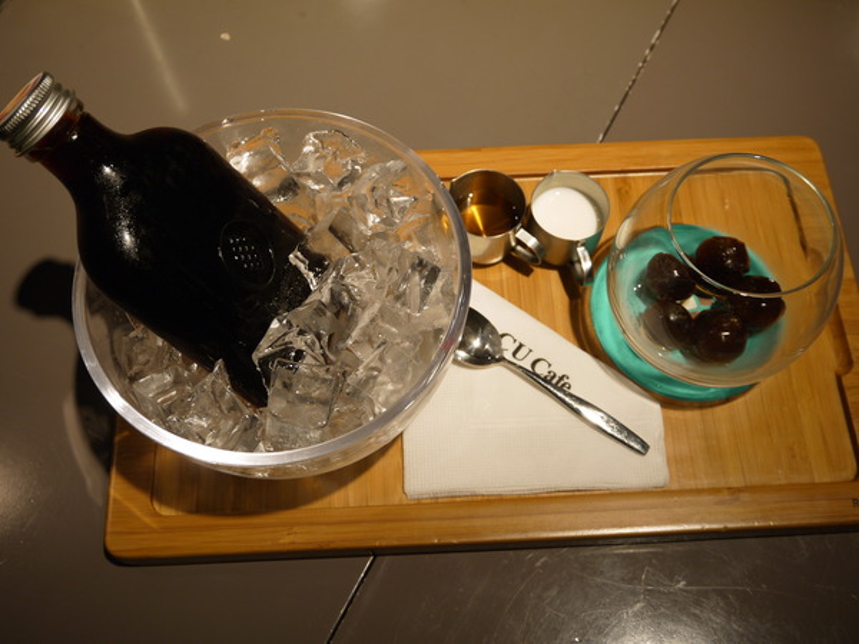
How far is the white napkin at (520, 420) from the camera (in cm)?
47.7
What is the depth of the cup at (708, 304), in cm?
44.9
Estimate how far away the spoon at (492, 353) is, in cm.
46.6
